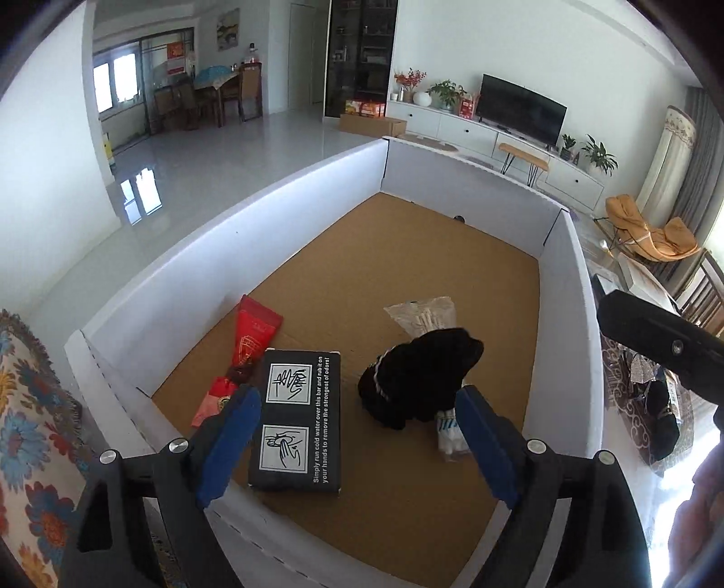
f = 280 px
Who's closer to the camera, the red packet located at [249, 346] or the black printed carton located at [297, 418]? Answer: black printed carton
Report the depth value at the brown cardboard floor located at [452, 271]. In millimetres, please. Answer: 318
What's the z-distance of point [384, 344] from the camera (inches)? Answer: 9.6
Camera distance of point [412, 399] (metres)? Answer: 0.163
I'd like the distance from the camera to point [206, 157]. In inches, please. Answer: 85.2
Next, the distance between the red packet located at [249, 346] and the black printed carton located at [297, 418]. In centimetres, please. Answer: 7.6
